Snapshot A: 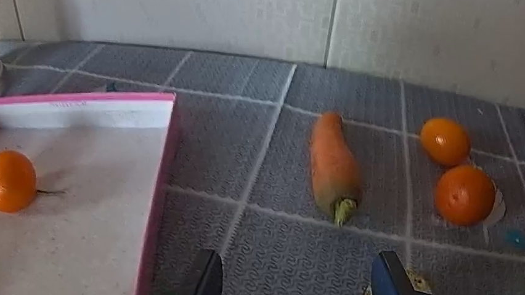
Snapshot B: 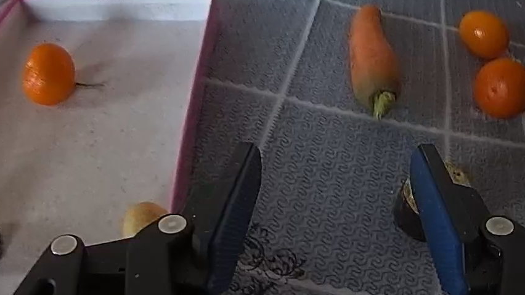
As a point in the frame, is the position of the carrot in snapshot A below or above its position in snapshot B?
below
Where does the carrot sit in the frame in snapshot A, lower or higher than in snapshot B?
lower
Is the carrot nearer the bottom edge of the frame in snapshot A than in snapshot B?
yes
